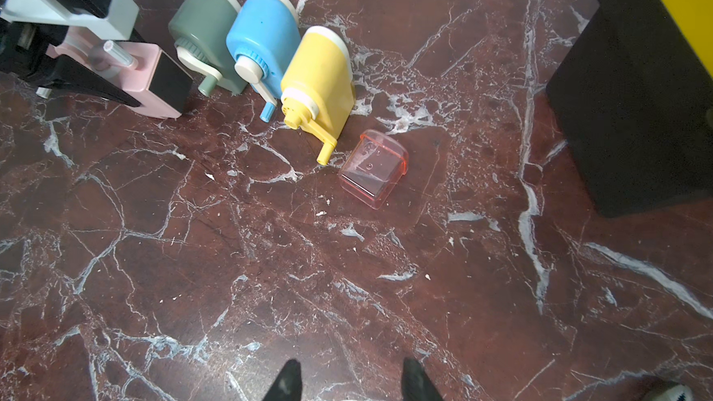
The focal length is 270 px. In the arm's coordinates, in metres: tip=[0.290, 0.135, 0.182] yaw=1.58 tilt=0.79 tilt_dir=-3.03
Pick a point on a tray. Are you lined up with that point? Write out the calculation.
Tray: at (373, 169)
Spot straight below the gripper: (370, 336)
Error right in the image ≈ 0.006 m
Error up in the image ≈ 0.143 m
Image right, in the arm's axes = (cos(yaw), sin(yaw)) = (cos(1.58), sin(1.58)) = (-0.009, 1.000)
Image up, in the arm's axes = (-sin(yaw), cos(yaw)) = (-1.000, -0.009)
Move = error right × image right + error up × image up = 0.006 × (-0.009, 1.000) + 0.143 × (-1.000, -0.009) = (-0.143, 0.005) m
New position = tip + move = (0.290, 0.135) + (-0.143, 0.005) = (0.147, 0.140) m
Distance to move = √((-0.143)² + 0.005²) = 0.143 m
Lined up (within 0.02 m)? 0.143 ≥ 0.02, so no
